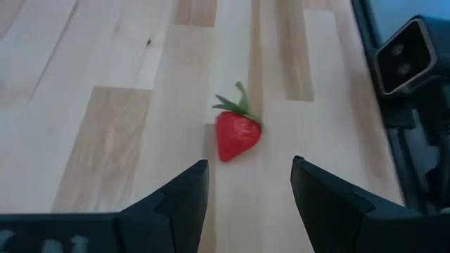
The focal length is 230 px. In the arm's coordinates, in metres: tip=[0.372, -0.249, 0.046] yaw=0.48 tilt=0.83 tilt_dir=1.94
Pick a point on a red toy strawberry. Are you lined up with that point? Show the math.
Red toy strawberry: pixel (238, 125)
Spot straight below the gripper: (234, 189)
Error right in the picture ≈ -0.002 m
Error up in the picture ≈ 0.034 m
Picture right, in the arm's axes = (cos(yaw), sin(yaw)) = (cos(0.48), sin(0.48)) = (0.887, 0.462)
Picture up, in the arm's axes = (-sin(yaw), cos(yaw)) = (-0.462, 0.887)
Move = error right · picture right + error up · picture up = -0.002 · (0.887, 0.462) + 0.034 · (-0.462, 0.887) = (-0.017, 0.029) m
Target = tip + move = (0.372, -0.249) + (-0.017, 0.029) = (0.355, -0.220) m
Length of the move = √((-0.017)² + 0.029²) = 0.034 m
Lined up (within 0.02 m)? 0.034 ≥ 0.02, so no
